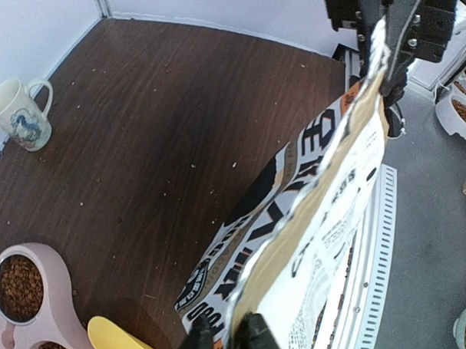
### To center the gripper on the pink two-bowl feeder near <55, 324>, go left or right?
Left for the pink two-bowl feeder near <55, 324>.

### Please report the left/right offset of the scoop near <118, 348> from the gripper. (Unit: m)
Should be 0.148 m left.

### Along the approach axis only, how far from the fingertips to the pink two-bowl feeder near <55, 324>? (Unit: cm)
11.3 cm in the pointing direction.

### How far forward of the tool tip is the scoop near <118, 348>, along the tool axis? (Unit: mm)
That'd be 107 mm.

